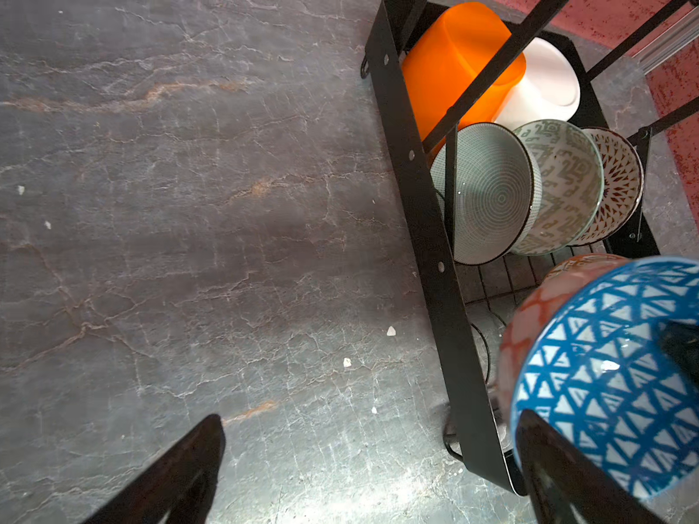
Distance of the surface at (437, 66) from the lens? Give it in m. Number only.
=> 0.248
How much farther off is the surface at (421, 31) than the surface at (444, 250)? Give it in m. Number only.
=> 0.057
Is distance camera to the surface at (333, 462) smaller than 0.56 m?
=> yes
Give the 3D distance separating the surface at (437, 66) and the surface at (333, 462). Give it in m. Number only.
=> 0.316
